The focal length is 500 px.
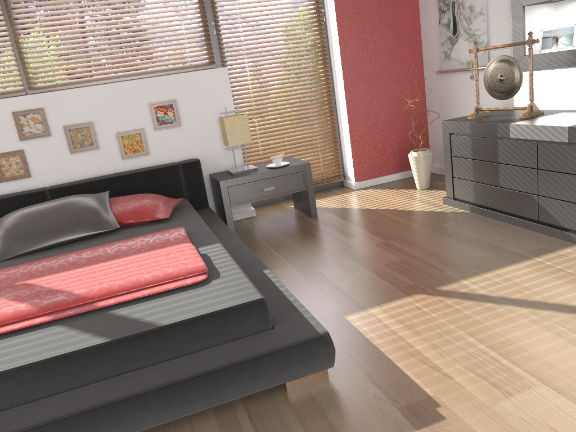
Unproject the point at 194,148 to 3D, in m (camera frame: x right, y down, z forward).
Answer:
(-0.72, -0.52, 3.87)

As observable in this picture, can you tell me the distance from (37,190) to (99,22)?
4.40 ft

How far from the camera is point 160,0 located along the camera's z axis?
384 cm

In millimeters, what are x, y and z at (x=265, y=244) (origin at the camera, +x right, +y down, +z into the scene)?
(-150, 195, 3360)

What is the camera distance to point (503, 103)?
367 centimetres

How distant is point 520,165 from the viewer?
2882mm

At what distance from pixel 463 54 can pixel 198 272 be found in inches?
117

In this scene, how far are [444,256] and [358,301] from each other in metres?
0.66

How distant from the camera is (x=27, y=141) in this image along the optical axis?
3.49m

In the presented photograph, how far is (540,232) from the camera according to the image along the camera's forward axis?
9.27 ft

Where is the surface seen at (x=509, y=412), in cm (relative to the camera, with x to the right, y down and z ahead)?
(66, 59, 149)

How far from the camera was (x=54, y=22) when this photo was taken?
3637 millimetres

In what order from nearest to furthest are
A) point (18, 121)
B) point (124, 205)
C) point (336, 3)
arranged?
point (124, 205), point (18, 121), point (336, 3)

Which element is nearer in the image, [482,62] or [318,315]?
[318,315]

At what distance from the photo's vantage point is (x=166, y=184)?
12.0ft

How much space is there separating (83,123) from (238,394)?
8.62ft

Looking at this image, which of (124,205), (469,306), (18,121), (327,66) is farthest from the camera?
(327,66)

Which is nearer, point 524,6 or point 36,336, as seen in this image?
point 36,336

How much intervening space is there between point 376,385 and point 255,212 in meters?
2.65

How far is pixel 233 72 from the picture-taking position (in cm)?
412

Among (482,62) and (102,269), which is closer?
(102,269)

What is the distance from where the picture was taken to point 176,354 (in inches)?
67.8

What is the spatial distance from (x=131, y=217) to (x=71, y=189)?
69cm
